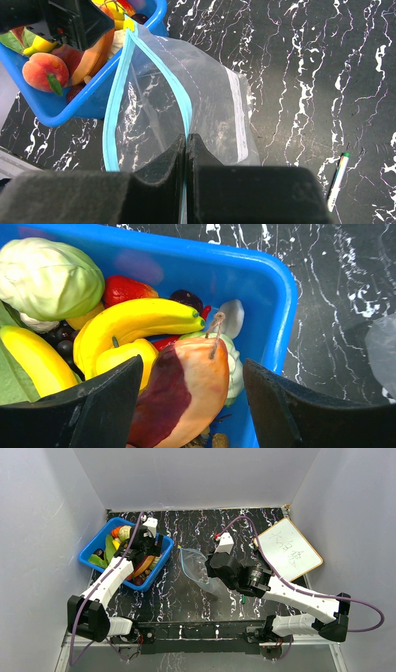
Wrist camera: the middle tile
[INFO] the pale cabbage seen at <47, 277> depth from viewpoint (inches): 7.2
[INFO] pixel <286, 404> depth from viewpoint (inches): 3.1
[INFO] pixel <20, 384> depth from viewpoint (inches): 8.8
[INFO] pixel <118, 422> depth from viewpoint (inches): 4.2
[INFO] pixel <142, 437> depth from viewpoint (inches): 8.2
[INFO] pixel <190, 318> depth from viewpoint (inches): 8.2
